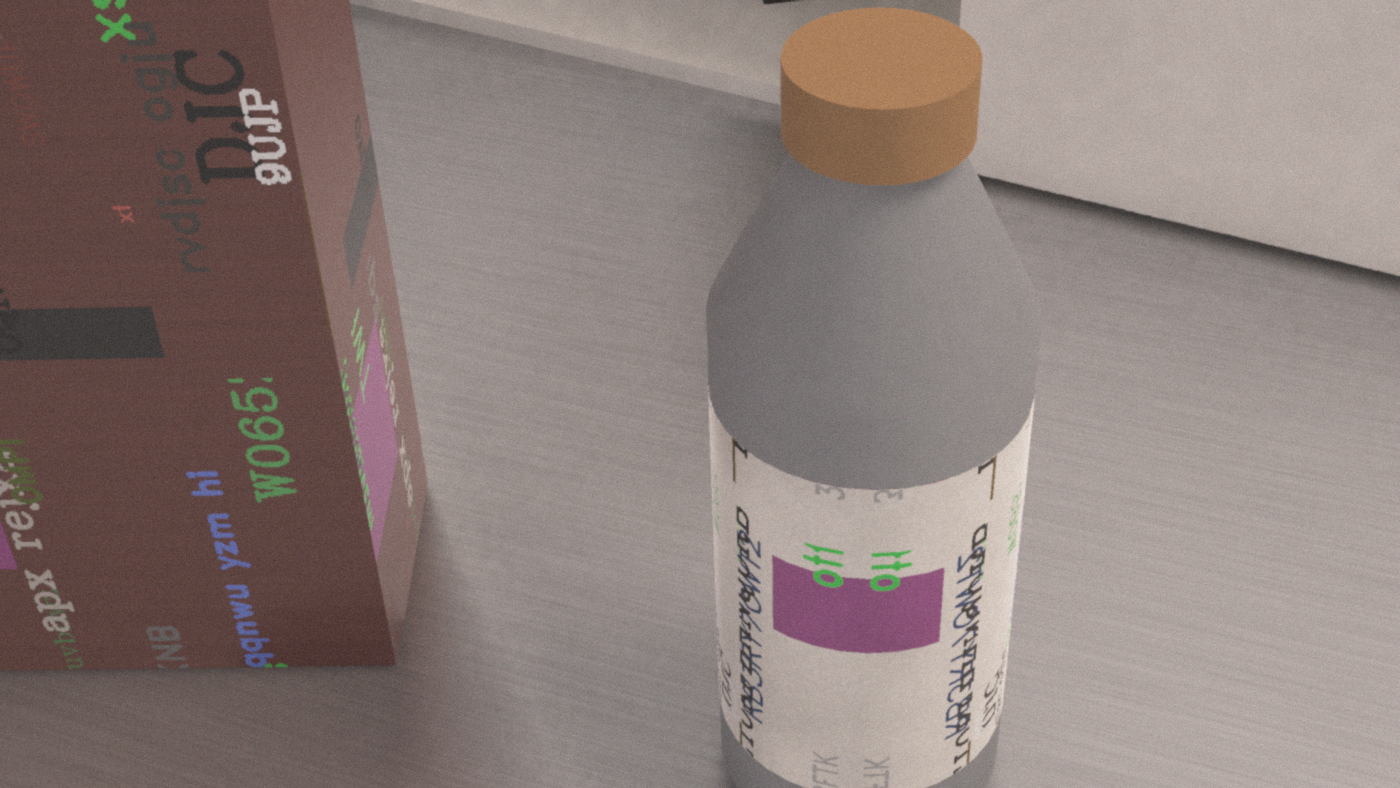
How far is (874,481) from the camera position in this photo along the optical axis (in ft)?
1.003

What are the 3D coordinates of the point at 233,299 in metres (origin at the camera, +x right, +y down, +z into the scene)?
(-0.083, -0.017, 0.343)

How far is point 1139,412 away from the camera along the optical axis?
1.509ft

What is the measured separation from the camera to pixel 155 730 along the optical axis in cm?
39.3

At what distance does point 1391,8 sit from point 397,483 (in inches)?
10.04

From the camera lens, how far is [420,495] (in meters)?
0.437

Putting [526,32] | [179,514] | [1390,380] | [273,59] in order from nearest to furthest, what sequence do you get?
[273,59]
[179,514]
[1390,380]
[526,32]

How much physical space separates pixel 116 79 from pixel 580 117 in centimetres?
26.4

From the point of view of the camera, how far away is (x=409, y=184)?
545mm

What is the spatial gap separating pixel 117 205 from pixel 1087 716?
0.691 feet

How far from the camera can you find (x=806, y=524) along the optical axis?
0.315 m

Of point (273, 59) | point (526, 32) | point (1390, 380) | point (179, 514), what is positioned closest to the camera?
point (273, 59)

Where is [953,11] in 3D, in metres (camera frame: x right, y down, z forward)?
(0.079, -0.119, 0.599)

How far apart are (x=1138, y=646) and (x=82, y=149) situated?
23.0 cm

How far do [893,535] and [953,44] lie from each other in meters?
0.079

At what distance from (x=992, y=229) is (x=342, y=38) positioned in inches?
5.26

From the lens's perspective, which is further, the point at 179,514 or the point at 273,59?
the point at 179,514

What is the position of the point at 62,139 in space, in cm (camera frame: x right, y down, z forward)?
(-10.6, -4.2, 32.2)

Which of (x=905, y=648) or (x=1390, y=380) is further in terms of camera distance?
(x=1390, y=380)

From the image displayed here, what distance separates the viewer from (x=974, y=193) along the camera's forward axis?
0.298 m

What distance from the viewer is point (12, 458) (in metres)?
0.368

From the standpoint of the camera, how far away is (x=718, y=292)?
1.034 feet
